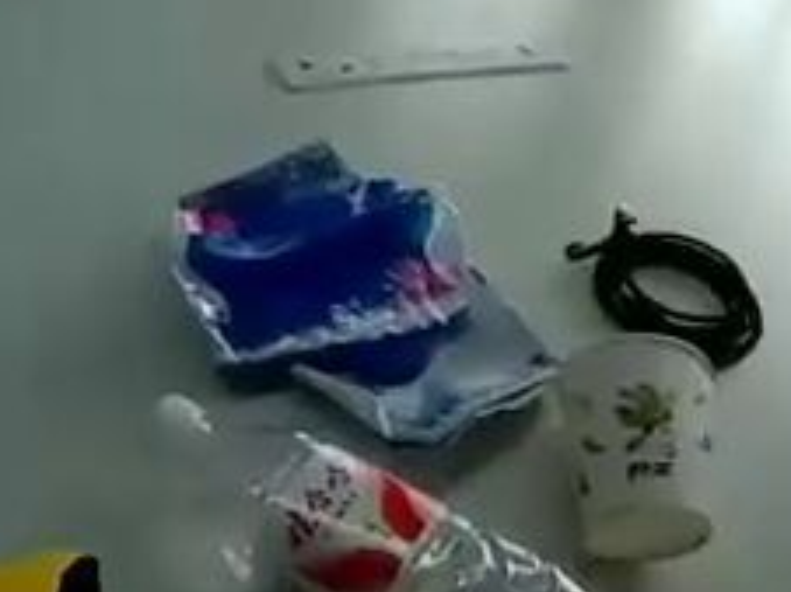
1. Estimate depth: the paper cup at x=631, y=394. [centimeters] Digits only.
29.3
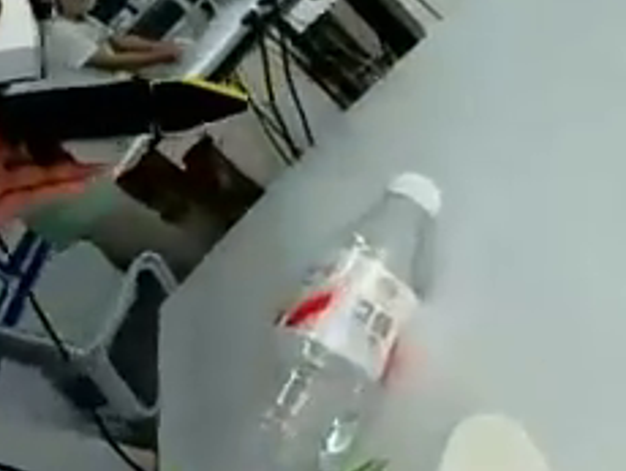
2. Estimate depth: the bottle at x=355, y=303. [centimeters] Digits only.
26.7
